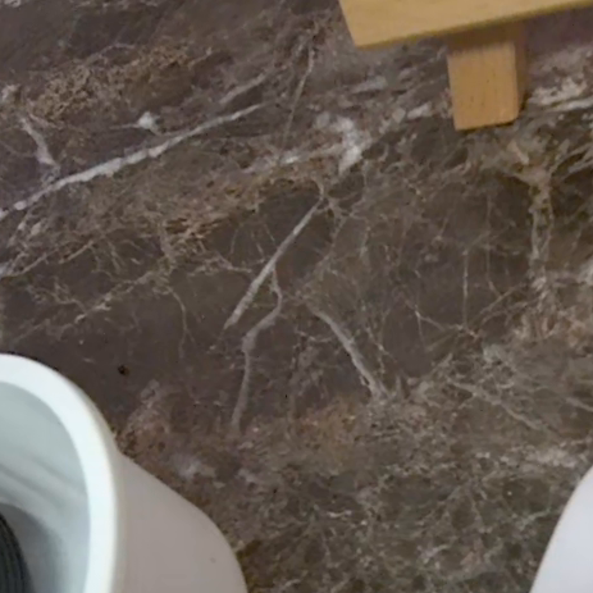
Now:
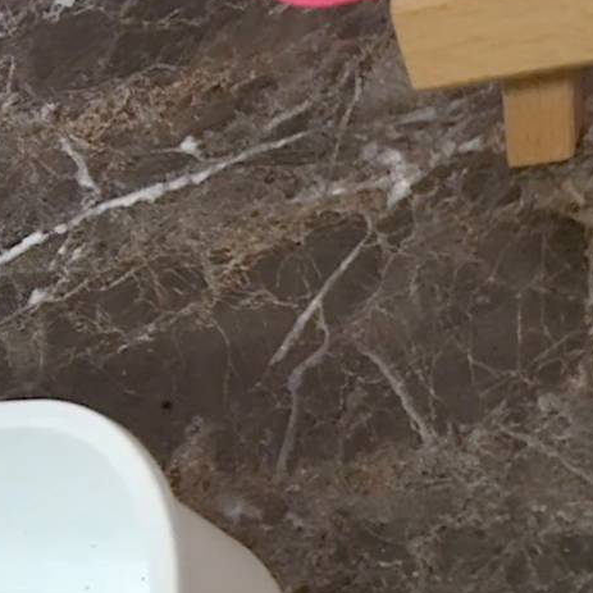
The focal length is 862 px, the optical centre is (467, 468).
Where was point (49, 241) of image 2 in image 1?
[8, 217]
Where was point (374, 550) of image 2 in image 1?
[324, 501]
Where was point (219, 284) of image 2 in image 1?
[175, 253]
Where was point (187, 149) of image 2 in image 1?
[145, 124]
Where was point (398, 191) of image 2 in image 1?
[350, 157]
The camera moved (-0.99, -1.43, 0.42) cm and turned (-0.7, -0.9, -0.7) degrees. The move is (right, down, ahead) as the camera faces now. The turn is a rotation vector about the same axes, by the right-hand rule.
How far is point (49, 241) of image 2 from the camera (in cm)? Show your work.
Match in image 1: (8, 217)
Lens distortion: small, but non-square pixels can throw off triangulation
Depth ≈ 30.7 cm
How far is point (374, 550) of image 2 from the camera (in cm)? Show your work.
Match in image 1: (324, 501)
Lens distortion: small, but non-square pixels can throw off triangulation
Depth ≈ 21.7 cm
